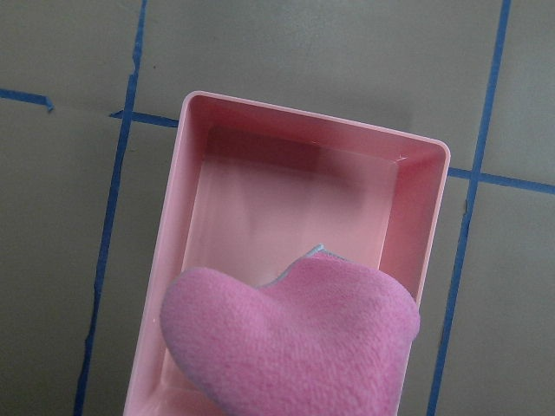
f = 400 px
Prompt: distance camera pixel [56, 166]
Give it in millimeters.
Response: Roughly 447 mm.

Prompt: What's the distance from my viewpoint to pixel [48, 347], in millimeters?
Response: Roughly 453 mm.

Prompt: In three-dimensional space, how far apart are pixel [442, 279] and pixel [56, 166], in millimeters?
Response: Roughly 460 mm.

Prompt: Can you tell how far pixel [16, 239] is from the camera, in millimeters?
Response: Roughly 448 mm.

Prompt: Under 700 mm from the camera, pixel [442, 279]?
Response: Yep.

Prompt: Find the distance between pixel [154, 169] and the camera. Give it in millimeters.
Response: Roughly 451 mm.

